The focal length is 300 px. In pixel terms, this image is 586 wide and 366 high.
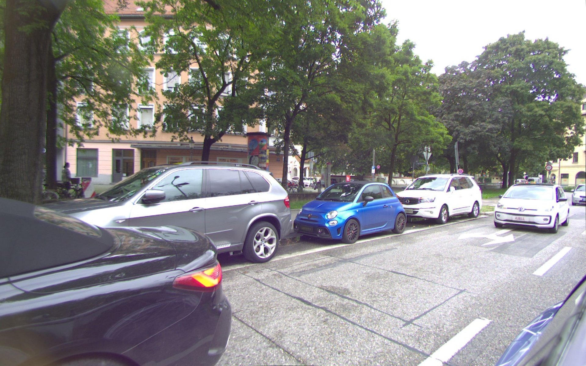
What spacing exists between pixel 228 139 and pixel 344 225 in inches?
952

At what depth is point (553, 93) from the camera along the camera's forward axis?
2901 cm

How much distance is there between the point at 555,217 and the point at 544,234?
70cm

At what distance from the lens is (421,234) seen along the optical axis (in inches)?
335

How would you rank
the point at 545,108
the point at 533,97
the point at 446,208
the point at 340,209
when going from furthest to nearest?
1. the point at 533,97
2. the point at 545,108
3. the point at 446,208
4. the point at 340,209

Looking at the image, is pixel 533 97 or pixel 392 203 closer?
pixel 392 203

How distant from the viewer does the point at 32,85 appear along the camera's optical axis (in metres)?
7.92

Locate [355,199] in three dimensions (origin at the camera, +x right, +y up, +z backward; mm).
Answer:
(1646, -465, -7501)

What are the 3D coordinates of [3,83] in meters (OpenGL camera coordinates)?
(-7.33, 2.37, -7.78)

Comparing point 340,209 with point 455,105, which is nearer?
point 340,209

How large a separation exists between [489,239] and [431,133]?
14241 millimetres

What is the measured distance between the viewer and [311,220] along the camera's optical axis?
24.2 feet

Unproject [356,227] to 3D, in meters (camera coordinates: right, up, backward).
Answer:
(1.62, -1.13, -7.35)

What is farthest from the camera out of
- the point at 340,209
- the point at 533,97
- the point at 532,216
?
the point at 533,97

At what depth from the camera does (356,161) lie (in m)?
47.0

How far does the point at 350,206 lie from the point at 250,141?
41.2ft

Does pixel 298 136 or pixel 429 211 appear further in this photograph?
pixel 298 136

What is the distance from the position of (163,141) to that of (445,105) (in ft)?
93.0

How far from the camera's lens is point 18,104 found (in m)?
7.76

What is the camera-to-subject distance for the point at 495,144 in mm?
31770

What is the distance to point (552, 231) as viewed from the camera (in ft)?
29.9

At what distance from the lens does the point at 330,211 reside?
23.7ft

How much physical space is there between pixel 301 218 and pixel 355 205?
1.39 meters
